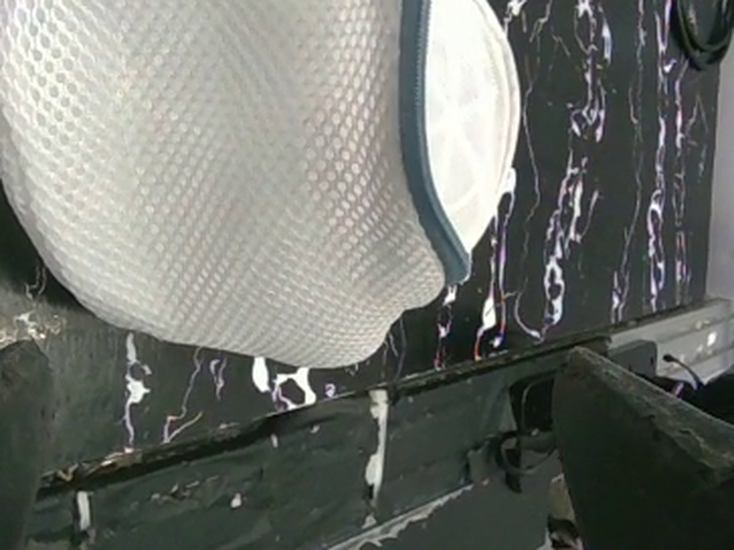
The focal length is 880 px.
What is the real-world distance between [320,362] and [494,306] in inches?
9.35

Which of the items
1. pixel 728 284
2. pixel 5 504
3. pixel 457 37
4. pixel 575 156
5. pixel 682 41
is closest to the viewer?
pixel 5 504

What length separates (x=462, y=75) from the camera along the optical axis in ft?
1.422

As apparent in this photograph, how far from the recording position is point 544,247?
0.550 m

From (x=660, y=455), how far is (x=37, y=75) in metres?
0.179

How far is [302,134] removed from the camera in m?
0.211

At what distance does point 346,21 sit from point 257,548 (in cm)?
26.1

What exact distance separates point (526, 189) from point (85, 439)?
1.025 feet

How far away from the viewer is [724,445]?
0.325 feet

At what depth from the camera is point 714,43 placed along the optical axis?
72.6 centimetres

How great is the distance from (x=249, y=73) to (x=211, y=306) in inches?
3.05

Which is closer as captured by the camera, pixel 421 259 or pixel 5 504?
pixel 5 504

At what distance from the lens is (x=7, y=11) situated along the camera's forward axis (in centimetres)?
21.5

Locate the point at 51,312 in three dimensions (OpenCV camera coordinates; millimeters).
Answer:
(-107, 13, 290)

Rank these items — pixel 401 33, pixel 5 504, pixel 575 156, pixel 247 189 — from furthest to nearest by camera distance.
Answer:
pixel 575 156, pixel 247 189, pixel 401 33, pixel 5 504

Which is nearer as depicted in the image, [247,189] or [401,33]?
[401,33]

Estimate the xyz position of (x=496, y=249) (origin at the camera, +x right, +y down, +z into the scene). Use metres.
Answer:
(0.073, -0.015, 0.505)

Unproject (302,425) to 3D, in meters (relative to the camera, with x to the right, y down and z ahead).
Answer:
(-0.030, 0.068, 0.398)

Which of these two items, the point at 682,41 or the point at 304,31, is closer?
the point at 304,31

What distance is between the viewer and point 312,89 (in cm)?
20.6

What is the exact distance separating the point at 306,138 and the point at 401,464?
11.08 inches

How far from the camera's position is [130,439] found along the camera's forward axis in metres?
0.321

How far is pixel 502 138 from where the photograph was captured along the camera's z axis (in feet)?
1.568
